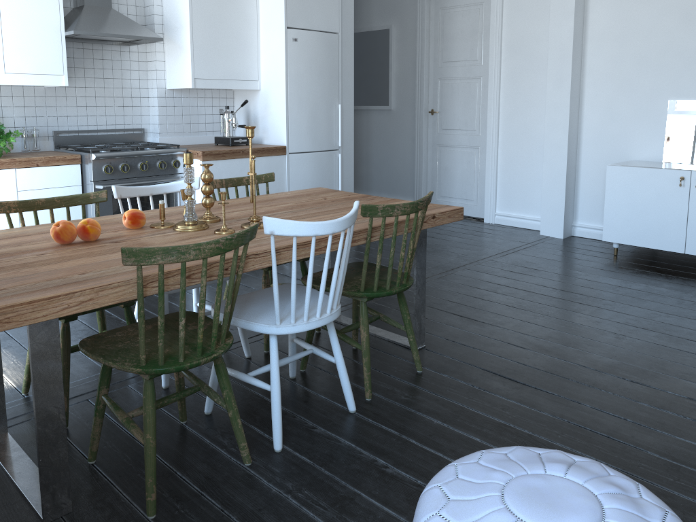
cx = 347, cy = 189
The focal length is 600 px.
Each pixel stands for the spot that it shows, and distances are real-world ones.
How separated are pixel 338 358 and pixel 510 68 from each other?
14.0 feet

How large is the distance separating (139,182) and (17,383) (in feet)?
5.67

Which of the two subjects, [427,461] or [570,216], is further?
[570,216]

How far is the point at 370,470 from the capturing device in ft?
6.53

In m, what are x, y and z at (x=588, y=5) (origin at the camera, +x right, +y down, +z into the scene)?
(2.11, -1.61, 5.25)

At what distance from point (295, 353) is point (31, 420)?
105 centimetres

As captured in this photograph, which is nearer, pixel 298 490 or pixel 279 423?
pixel 298 490

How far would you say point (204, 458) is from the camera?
2060 mm

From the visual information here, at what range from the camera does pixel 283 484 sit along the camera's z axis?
6.28ft

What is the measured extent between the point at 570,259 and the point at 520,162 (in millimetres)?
1411

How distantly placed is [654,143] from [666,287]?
4.95ft

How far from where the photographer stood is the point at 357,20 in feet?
23.5

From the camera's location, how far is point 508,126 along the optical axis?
5910mm

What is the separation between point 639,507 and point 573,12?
466cm

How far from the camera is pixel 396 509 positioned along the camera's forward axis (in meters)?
1.80

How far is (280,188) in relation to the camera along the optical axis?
15.8 ft

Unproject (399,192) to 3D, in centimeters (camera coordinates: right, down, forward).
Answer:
(61, 3, 697)

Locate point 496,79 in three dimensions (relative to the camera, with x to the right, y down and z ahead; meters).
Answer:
(1.47, -1.09, 5.93)

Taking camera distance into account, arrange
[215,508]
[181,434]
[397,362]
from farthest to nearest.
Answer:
[397,362], [181,434], [215,508]

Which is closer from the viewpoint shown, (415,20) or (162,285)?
(162,285)

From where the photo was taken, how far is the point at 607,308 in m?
3.56

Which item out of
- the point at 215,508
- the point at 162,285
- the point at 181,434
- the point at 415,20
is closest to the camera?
the point at 162,285

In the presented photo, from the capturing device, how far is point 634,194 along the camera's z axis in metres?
4.60
